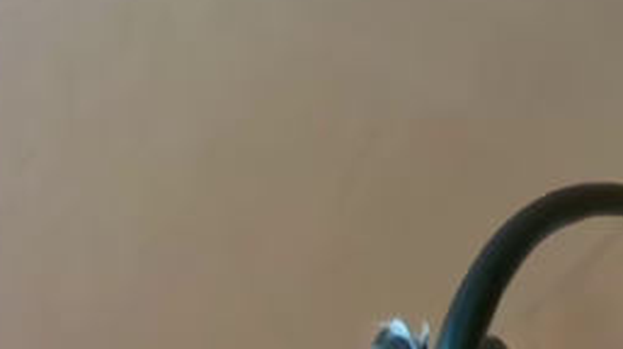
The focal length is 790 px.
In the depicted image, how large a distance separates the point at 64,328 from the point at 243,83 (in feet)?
1.230

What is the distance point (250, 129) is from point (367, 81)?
0.351ft

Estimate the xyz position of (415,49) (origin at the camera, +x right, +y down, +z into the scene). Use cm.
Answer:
(8.3, -9.8, 61.2)

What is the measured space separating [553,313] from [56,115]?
0.533 meters

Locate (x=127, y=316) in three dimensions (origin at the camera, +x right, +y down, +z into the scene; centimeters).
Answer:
(-17.8, 13.9, 86.0)

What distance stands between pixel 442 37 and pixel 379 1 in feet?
0.201

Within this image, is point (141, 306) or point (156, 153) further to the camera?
point (141, 306)

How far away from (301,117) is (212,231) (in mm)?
163

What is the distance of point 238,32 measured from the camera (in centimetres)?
60.1

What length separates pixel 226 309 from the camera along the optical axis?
85.6 cm

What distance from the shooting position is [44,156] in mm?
694

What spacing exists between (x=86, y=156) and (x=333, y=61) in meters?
0.224

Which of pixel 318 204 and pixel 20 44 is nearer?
pixel 20 44

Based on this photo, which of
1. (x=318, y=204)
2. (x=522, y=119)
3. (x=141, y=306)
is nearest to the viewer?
(x=522, y=119)

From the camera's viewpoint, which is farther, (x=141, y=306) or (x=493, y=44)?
(x=141, y=306)

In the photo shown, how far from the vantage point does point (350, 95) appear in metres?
0.646

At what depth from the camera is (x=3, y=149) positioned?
0.686m

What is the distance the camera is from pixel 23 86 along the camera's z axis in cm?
63.9

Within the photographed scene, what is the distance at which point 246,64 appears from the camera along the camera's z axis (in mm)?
622

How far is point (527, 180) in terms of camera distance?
722 millimetres

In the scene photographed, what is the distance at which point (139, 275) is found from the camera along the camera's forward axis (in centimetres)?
81.1

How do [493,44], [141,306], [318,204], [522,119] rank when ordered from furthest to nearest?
[141,306] → [318,204] → [522,119] → [493,44]

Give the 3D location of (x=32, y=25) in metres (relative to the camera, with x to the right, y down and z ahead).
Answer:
(-0.194, -0.108, 0.596)
